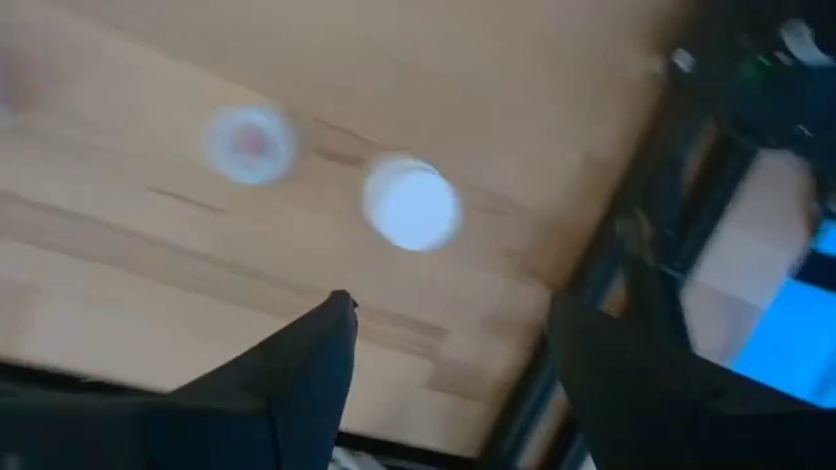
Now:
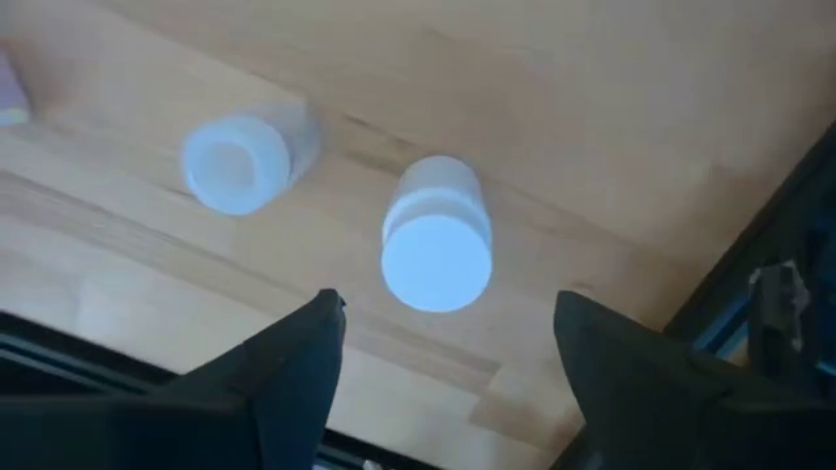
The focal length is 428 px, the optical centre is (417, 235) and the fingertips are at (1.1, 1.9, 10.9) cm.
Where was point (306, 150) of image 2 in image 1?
[286, 148]
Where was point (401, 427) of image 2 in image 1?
[367, 401]
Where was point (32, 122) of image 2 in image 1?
[7, 125]
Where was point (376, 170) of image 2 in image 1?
[343, 164]
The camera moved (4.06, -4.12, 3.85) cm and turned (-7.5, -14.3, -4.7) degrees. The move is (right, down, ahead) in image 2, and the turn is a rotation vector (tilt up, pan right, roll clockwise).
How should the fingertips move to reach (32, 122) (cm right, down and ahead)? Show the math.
In image 1: (7, 125)
Lens distortion: small
Corrected for the turn = (7, 125) rotated by (7.5, 14.3, 4.7) degrees = (174, 62)
Parallax in x = 174 - 32 = 142 px
Pixels from centre = 174 - 417 = -243 px
Depth = (focal length · move right - pixels from centre · move ahead) / parallax = (428 · 4.06 - (-243) · 3.85) / 142 = (1737.68 - (-935.55)) / 142 = 2673.23 / 142 = 18.8 cm
Right of the camera ≈ -17.1 cm
Down from the camera ≈ -5.1 cm
Offset = (right, down, depth) - fingertips = (-17.1, -5.1, 18.8) - (1.1, 1.9, 10.9) = (-18.2, -7.0, 7.9) cm
Between the fingers? no
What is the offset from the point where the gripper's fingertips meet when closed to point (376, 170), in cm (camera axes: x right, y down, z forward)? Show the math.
In image 1: (343, 164)
Lens distortion: small
Corrected for the turn = (343, 164) rotated by (7.5, 14.3, 4.7) degrees = (459, 104)
Parallax in x = 459 - 376 = 83 px
Pixels from centre = 459 - 417 = 42 px
Depth = (focal length · move right - pixels from centre · move ahead) / parallax = (428 · 4.06 - 42 · 3.85) / 83 = (1737.68 - 161.7) / 83 = 1575.98 / 83 = 19.0 cm
Right of the camera = (x - centre x) · depth / focal length = (376 - 417) · 19.0 / 428 = -1.8 cm
Down from the camera = (y - centre y) · depth / focal length = (170 - 235) · 19.0 / 428 = -2.9 cm
Offset = (right, down, depth) - fingertips = (-1.8, -2.9, 19.0) - (1.1, 1.9, 10.9) = (-2.9, -4.8, 8.1) cm
Between the fingers? no
